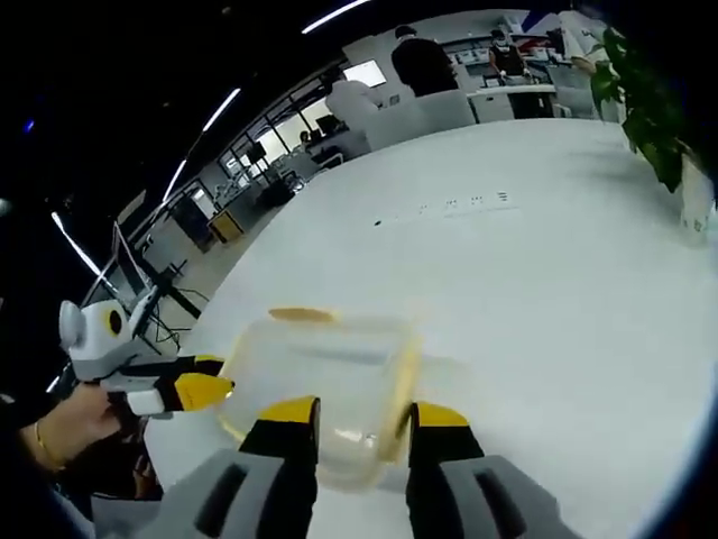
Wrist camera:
camera proximity point <250, 129> vs point <429, 266> ... point <429, 266>
camera proximity point <430, 186> vs point <190, 390> ... point <190, 390>
estimated depth of point <472, 346> ... 6.9 inches
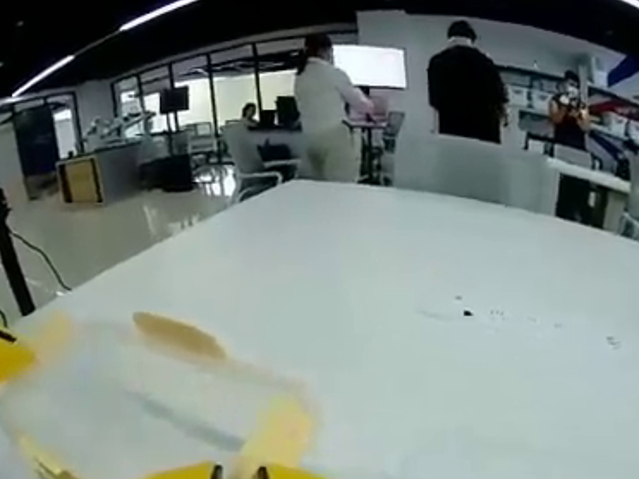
camera proximity point <339, 47> vs point <182, 406> ... point <182, 406>
camera proximity point <459, 347> vs point <232, 242> ... point <459, 347>
estimated depth of point <444, 237> ... 24.4 inches
